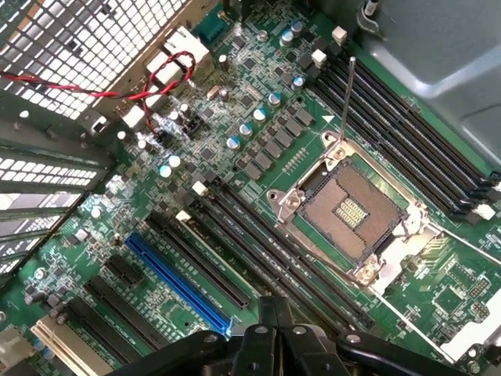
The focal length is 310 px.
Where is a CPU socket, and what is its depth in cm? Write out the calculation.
Location: (348, 211)
Opposite edges: (304, 172), (401, 261)
Span in pixels = sqrt((401 - 304)^2 + (261 - 172)^2) = 132 px
Real span ≈ 8.8 cm
Depth = focal length * real span / span in pixels = 310 * 8.8 / 132 = 20.7 cm
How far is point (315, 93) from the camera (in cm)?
21.5
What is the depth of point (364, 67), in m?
0.21
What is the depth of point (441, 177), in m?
0.21
